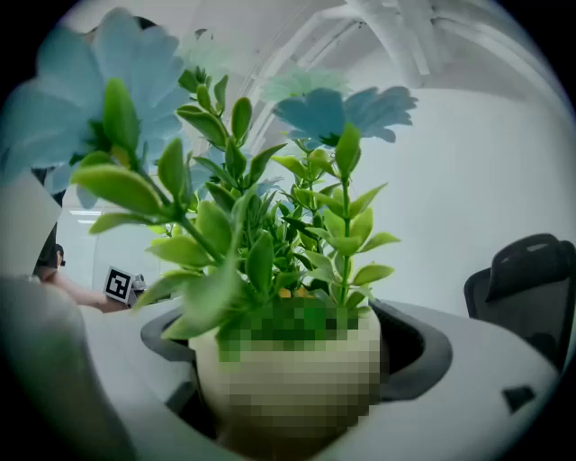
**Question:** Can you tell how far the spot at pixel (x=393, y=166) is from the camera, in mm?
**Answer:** That's 575 mm.

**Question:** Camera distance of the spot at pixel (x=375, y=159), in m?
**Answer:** I'd say 0.653 m.

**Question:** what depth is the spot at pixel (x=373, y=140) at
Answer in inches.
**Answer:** The spot at pixel (x=373, y=140) sits about 25.7 in away.

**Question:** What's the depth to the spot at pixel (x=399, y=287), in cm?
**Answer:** 53.6 cm or so.

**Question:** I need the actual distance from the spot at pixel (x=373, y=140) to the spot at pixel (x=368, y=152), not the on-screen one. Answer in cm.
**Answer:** Best guess: 8.2 cm.

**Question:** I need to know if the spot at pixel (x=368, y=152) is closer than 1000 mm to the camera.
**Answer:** Yes

